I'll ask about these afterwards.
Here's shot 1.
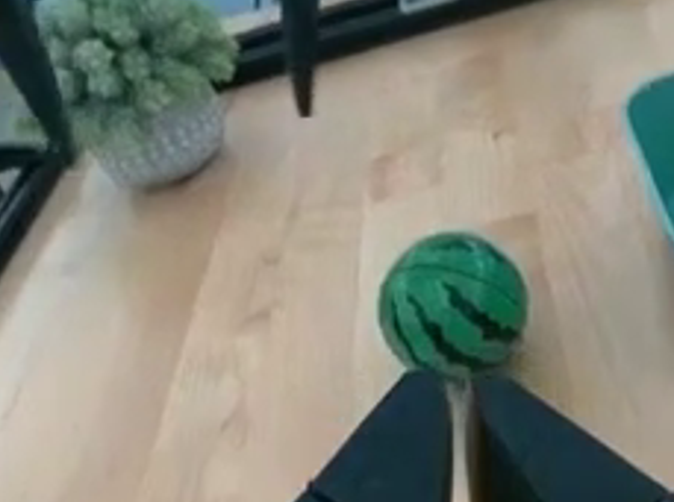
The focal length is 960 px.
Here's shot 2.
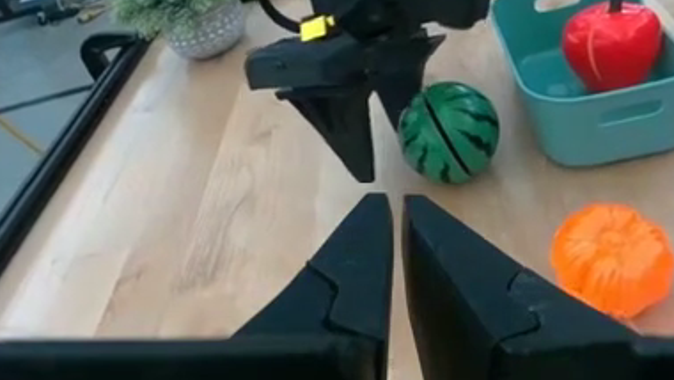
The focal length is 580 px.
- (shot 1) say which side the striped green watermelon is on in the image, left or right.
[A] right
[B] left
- [A]
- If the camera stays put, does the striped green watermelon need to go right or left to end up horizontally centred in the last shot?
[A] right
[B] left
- [B]
